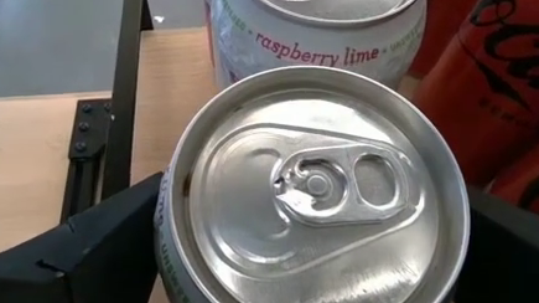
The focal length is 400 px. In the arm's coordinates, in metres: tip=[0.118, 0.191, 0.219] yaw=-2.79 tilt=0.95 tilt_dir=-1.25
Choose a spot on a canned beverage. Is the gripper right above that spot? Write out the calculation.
Canned beverage: pixel (317, 194)
Where the gripper would land: (301, 192)
Offset right in the image ~ -0.001 m
Offset up in the image ~ -0.014 m
Image right, in the arm's axes = (cos(yaw), sin(yaw)) = (cos(-2.79), sin(-2.79)) = (-0.939, -0.344)
Image up, in the arm's axes = (-sin(yaw), cos(yaw)) = (0.344, -0.939)
Move = offset right * image right + offset up * image up = -0.001 * (-0.939, -0.344) + (-0.014) * (0.344, -0.939) = (-0.004, 0.013) m
New position = tip + move = (0.118, 0.191) + (-0.004, 0.013) = (0.114, 0.204) m
Distance to move = sqrt((-0.004)**2 + 0.013**2) = 0.014 m
Lined up (within 0.02 m)? 0.014 < 0.02, so yes
